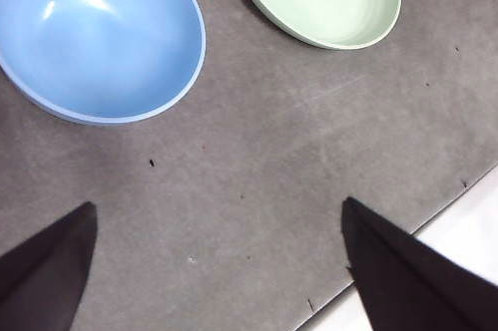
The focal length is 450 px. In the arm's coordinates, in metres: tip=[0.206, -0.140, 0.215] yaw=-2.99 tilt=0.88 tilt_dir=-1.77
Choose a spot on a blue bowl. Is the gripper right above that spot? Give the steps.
Blue bowl: pixel (92, 23)
Spot straight below the gripper: (105, 278)
Gap right in the image ≈ -0.031 m
Gap up in the image ≈ 0.175 m
Image right, in the arm's axes = (cos(yaw), sin(yaw)) = (cos(-2.99), sin(-2.99)) = (-0.989, -0.151)
Image up, in the arm's axes = (-sin(yaw), cos(yaw)) = (0.151, -0.989)
Move = gap right · image right + gap up · image up = -0.031 · (-0.989, -0.151) + 0.175 · (0.151, -0.989) = (0.057, -0.168) m
Goal = tip + move = (0.206, -0.140) + (0.057, -0.168) = (0.263, -0.308) m
Length of the move = √(0.057² + (-0.168)²) = 0.177 m
Lined up (within 0.02 m)? 0.177 ≥ 0.02, so no
